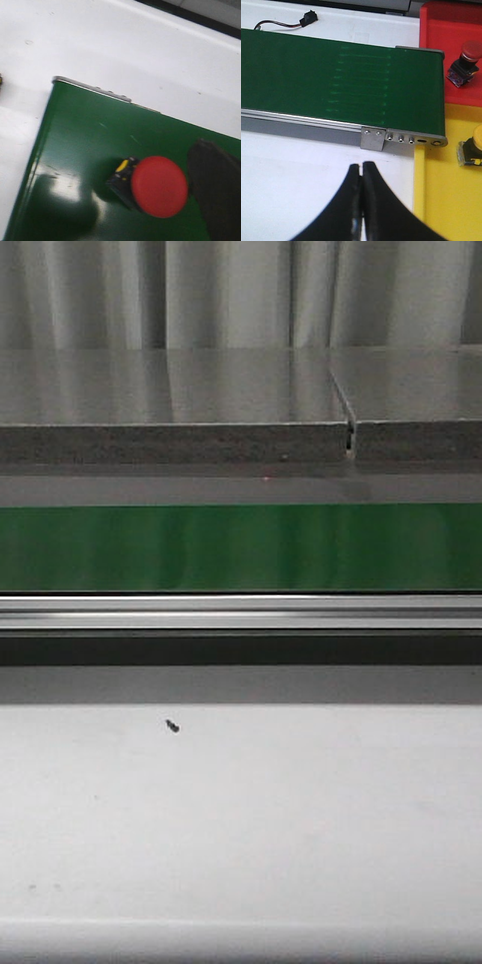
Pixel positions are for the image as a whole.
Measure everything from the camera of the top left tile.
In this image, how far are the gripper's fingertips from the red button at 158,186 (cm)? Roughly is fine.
About 7 centimetres.
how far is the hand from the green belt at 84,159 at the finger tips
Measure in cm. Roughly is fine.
It measures 13 centimetres.
